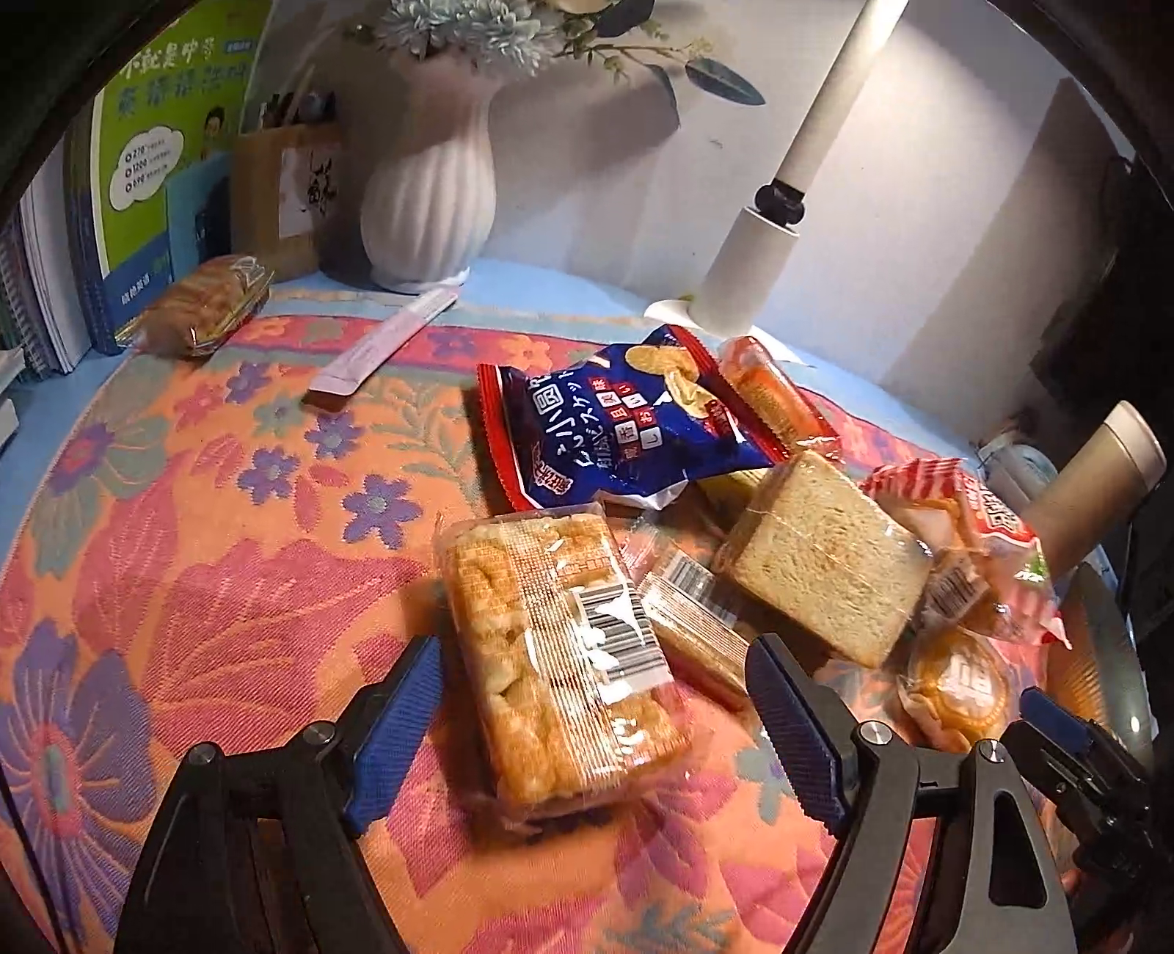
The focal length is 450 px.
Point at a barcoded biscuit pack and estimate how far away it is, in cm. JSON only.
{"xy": [580, 707], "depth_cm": 9.8}
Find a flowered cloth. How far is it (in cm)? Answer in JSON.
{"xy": [221, 558], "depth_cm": 11.6}
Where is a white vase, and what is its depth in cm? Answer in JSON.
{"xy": [430, 200], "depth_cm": 20.9}
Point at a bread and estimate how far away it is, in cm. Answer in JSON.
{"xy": [813, 548], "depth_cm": 14.2}
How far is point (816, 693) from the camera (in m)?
0.083
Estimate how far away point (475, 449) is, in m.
0.180
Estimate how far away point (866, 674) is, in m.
0.168
